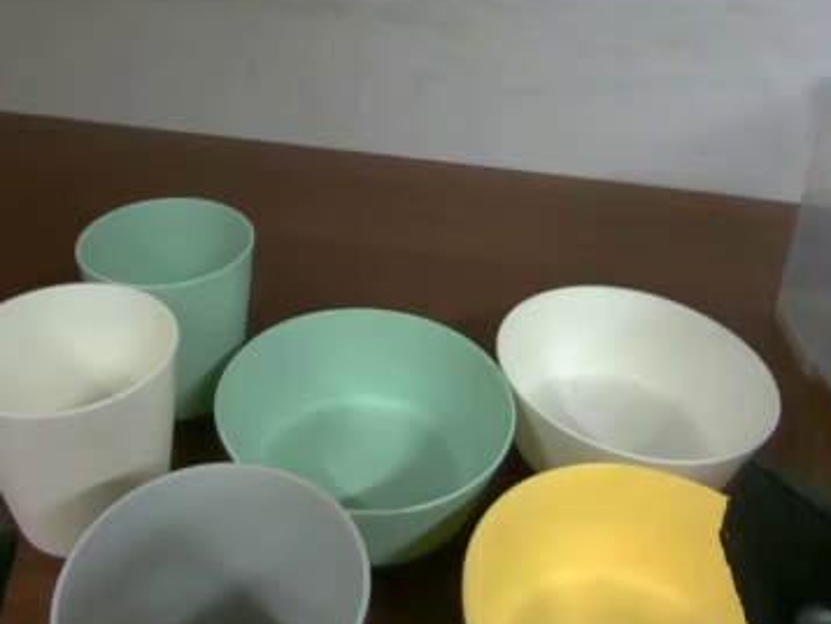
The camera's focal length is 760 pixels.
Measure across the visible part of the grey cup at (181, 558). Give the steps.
True span ~ 7.6 cm
Edges: (70, 558), (366, 558)
Apparent span = 366 - 70 = 296 px
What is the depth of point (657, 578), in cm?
28.2
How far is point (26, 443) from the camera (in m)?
0.25
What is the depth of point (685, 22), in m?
0.55
